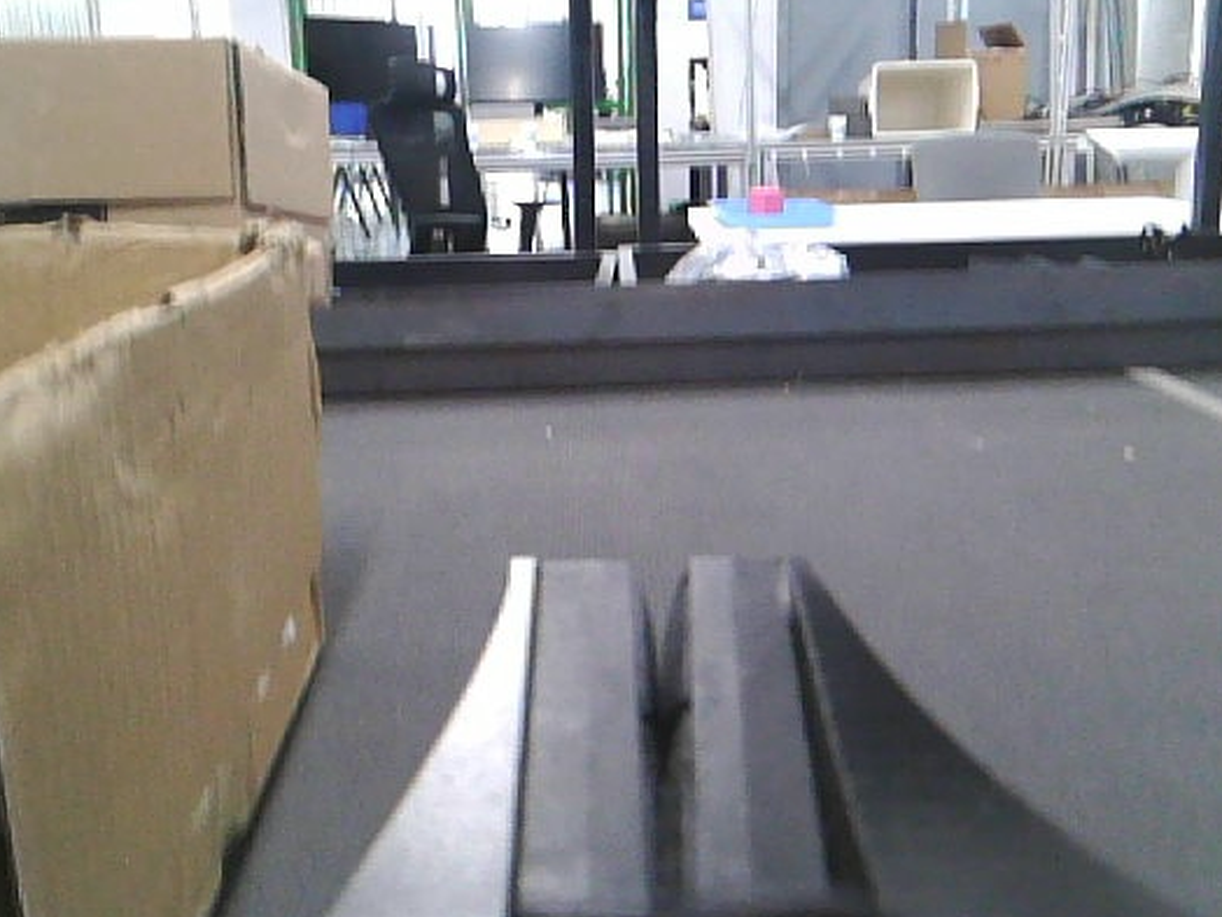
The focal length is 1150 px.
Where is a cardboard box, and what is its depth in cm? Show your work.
Location: (89, 122)
Edge pixels: (117, 207), (126, 39)
Size in pixels = √((126 - 117)² + (207 - 39)²) = 168 px
Physical size ≈ 13.3 cm
Distance = focal length × physical size / size in pixels = 1150 × 13.3 / 168 = 91.0 cm
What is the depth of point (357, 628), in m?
0.56
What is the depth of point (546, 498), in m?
0.73
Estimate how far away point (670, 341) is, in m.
1.02
